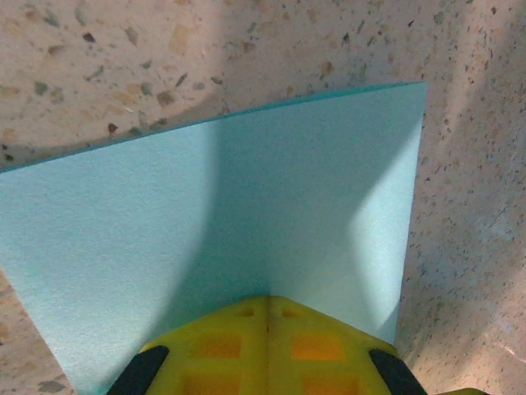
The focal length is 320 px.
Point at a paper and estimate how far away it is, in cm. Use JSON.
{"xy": [132, 238], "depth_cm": 6.7}
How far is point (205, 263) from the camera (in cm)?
7.7
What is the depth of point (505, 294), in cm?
18.3
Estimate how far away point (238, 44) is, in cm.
6.7
